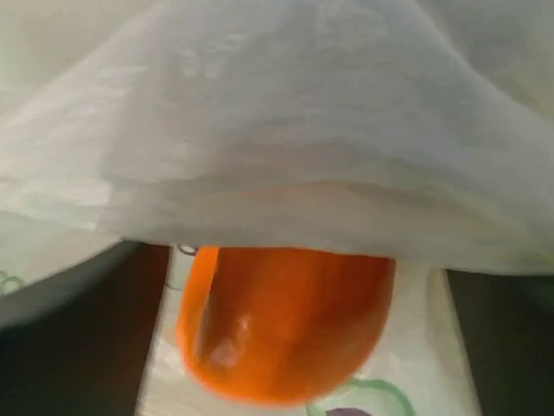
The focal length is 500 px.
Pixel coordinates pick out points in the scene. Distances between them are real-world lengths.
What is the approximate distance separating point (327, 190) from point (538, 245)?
4.9 centimetres

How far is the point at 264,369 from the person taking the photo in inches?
4.99

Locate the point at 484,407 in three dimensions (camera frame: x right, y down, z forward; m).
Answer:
(0.049, 0.047, 0.117)

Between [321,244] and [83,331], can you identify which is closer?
[83,331]

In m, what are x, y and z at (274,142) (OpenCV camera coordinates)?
(-0.001, -0.015, 0.114)

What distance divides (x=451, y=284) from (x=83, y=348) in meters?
0.098

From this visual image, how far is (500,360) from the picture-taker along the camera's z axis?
106mm

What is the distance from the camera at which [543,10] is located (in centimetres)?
11.1

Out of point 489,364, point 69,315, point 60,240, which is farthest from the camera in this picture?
point 60,240

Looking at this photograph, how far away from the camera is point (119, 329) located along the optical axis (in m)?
0.114

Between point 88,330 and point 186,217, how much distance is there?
0.036m

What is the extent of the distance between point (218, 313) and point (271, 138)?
4.7 centimetres

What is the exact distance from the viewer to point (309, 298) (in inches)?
4.89

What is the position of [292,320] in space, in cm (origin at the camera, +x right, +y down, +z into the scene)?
(0.4, 2.7, 12.4)

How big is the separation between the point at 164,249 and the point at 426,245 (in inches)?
2.85

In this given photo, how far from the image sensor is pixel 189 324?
0.135m

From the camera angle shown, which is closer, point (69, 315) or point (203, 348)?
point (69, 315)

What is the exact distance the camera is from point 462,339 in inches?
5.29

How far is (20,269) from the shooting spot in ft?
0.674

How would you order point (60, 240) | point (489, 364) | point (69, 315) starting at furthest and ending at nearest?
point (60, 240) → point (489, 364) → point (69, 315)

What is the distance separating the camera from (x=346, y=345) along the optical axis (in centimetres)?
13.0

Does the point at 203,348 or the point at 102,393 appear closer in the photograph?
the point at 102,393

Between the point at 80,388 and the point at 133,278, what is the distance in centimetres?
3.0
